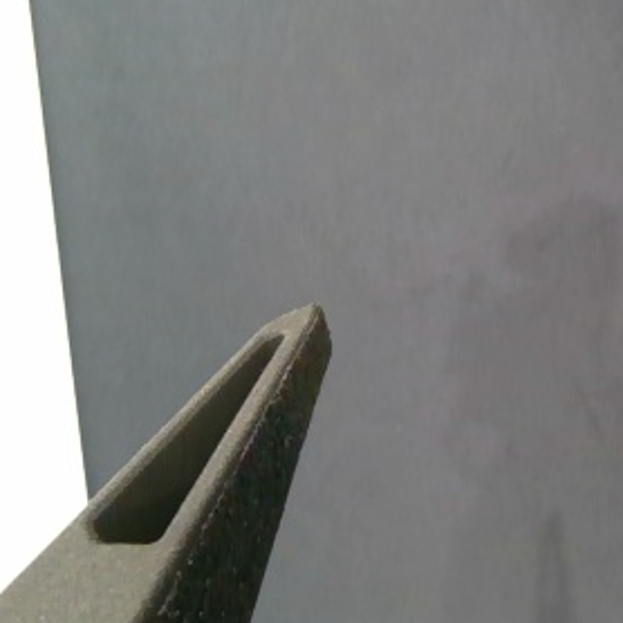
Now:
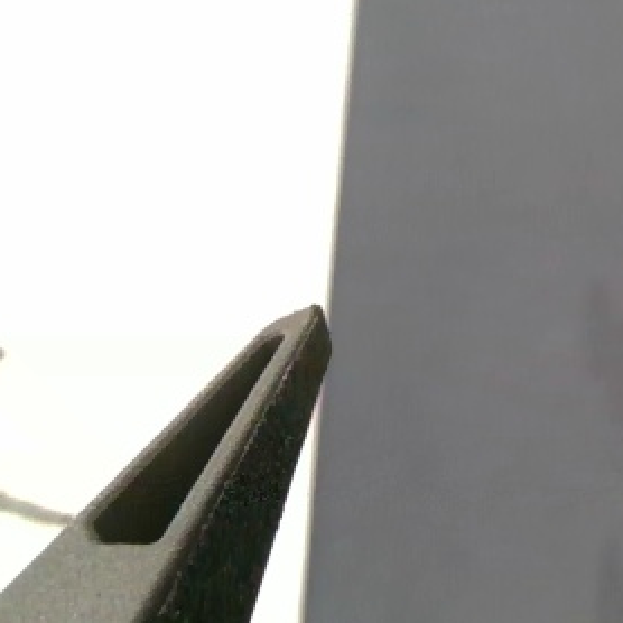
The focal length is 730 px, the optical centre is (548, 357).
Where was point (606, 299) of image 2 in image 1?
[390, 376]
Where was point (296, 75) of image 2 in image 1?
[9, 196]
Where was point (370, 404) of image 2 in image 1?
hidden
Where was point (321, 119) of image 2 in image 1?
[48, 241]
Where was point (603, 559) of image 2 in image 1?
out of view
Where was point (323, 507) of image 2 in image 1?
out of view
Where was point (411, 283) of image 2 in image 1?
[184, 401]
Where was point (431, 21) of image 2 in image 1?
[152, 117]
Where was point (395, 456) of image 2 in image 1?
hidden
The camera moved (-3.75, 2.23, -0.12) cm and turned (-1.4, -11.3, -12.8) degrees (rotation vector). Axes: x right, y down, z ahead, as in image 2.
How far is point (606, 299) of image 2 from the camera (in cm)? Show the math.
Match in image 1: (390, 376)
Lens distortion: small
Corrected for the turn = (390, 376) rotated by (1.4, 11.3, 12.8) degrees = (537, 339)
Disparity in x = 537 - 606 = -69 px
Pixels from centre = 537 - 548 = -11 px
Depth = (focal length * move right - pixels from centre * move ahead) / disparity = (730 * (-3.75) - (-11) * (-0.12)) / (-69) = (-2737.5 - 1.32) / (-69) = -2738.82 / (-69) = 39.7 cm
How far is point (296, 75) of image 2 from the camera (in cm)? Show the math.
Match in image 1: (9, 196)
Lens distortion: too large to triangulate
Depth by eye ≈ 51.3 cm
